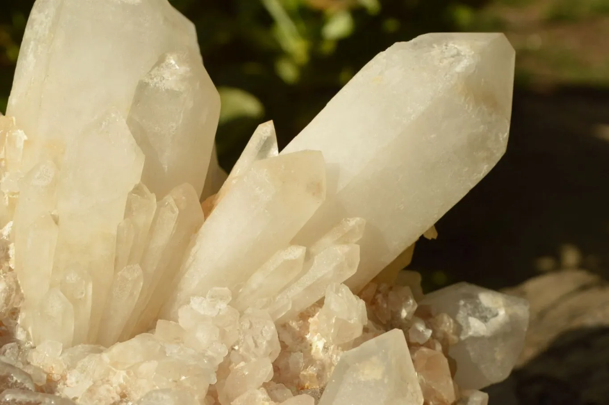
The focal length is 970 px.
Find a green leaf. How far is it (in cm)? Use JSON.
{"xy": [238, 105], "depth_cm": 46.1}
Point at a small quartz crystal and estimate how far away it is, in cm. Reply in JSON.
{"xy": [482, 331], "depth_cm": 27.2}
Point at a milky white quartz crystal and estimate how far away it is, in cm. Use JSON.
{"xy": [411, 139], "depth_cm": 24.2}
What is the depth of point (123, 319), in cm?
24.0
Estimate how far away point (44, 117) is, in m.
0.253
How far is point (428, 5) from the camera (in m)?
0.610
